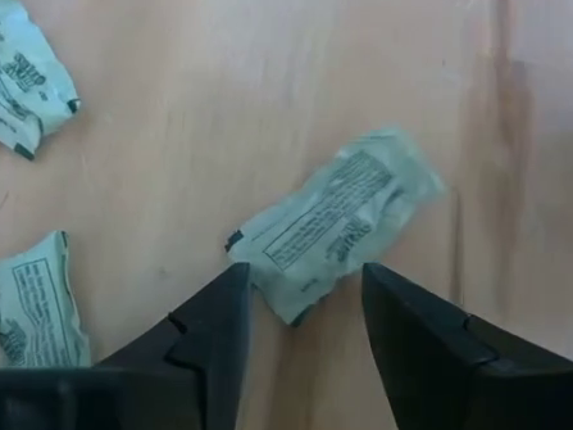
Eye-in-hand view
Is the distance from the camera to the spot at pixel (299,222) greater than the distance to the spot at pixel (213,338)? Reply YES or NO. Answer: YES
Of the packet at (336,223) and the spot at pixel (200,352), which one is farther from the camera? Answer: The packet at (336,223)
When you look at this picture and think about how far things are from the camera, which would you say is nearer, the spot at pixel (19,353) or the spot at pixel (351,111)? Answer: The spot at pixel (19,353)
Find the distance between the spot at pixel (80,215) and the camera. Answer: 4.4in
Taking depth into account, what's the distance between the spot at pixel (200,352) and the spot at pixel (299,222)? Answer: 2.2in
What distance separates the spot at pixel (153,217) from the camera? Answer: 4.4in
